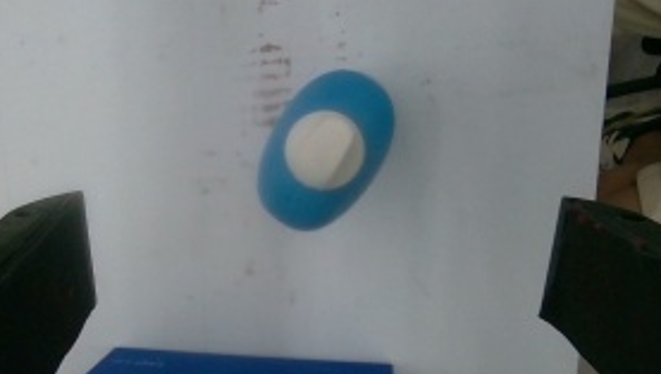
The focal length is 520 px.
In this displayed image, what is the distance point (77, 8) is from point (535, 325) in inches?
17.19

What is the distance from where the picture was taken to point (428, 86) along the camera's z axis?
39.2 centimetres

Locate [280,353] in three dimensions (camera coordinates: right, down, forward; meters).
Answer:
(-0.043, 0.139, 0.431)

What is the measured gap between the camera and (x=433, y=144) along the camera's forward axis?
39.9 cm

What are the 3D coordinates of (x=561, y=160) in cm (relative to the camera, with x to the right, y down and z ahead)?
(16.6, -1.9, 40.0)

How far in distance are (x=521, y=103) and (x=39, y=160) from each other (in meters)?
0.384

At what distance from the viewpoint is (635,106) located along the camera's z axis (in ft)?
2.358

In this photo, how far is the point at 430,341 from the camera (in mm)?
424

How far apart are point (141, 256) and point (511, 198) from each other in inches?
11.66

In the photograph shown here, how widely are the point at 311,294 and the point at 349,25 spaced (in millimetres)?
212

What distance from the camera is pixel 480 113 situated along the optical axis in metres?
0.395

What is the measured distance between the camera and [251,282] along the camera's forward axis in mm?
421

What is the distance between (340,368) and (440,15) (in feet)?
0.924

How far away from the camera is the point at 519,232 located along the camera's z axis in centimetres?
40.9

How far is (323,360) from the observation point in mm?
430

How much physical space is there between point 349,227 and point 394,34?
0.149m

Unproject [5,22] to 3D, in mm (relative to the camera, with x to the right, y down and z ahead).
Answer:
(-266, -135, 392)

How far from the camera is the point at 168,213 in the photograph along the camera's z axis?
414 millimetres
